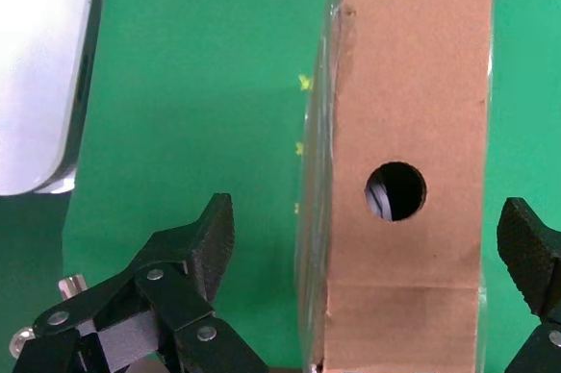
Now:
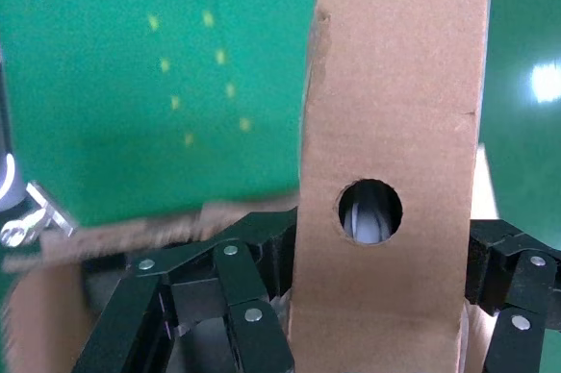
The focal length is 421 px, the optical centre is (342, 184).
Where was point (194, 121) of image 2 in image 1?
[297, 250]
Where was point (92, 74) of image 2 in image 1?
[173, 143]
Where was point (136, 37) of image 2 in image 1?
[249, 103]
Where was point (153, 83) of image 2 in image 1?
[254, 176]
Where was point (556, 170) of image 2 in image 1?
out of view
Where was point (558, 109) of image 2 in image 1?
out of view
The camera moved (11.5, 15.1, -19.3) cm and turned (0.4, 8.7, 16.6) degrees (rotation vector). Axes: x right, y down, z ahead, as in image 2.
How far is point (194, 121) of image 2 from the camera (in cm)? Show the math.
In image 1: (297, 250)
Lens distortion: small
Without the rotation = (297, 250) rotated by (-0.4, -8.7, -16.6) degrees = (254, 274)
Disparity in y = 274 - 121 = 153 px
Pixels from centre = 274 - 184 = 90 px
Depth = (focal length · move down - pixels from centre · move ahead) / disparity = (421 · 15.1 - 90 · (-19.3)) / 153 = (6357.1 - (-1737)) / 153 = 8094.1 / 153 = 52.9 cm
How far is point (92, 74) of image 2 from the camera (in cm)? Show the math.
In image 1: (173, 143)
Lens distortion: small
Without the rotation = (173, 143) rotated by (-0.4, -8.7, -16.6) degrees = (89, 206)
Disparity in y = 206 - 74 = 132 px
Pixels from centre = 206 - 184 = 22 px
Depth = (focal length · move down - pixels from centre · move ahead) / disparity = (421 · 15.1 - 22 · (-19.3)) / 132 = (6357.1 - (-424.6)) / 132 = 6781.7 / 132 = 51.4 cm
